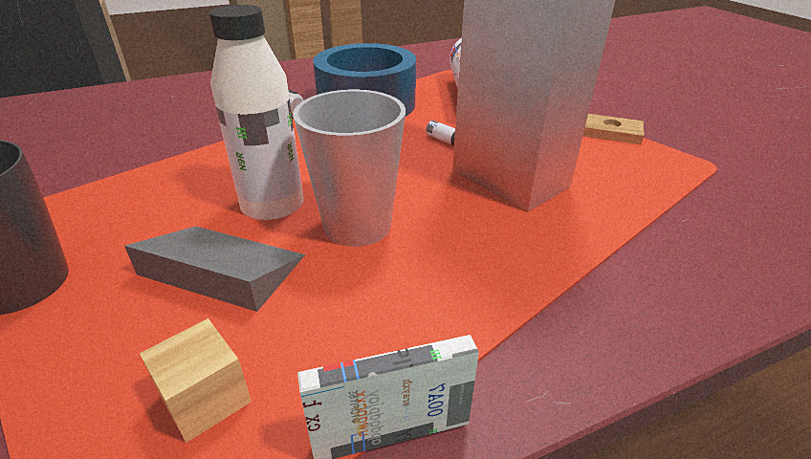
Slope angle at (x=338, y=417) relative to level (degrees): 90 degrees
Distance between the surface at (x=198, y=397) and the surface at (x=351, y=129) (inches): 7.6 inches
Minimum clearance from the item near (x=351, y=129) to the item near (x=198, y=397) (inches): 4.1 inches
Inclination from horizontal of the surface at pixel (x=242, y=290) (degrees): 90 degrees
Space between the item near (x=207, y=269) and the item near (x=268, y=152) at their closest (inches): 0.9 inches
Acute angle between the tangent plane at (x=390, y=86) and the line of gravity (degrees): 0 degrees
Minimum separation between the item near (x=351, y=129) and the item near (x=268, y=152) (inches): 0.7 inches
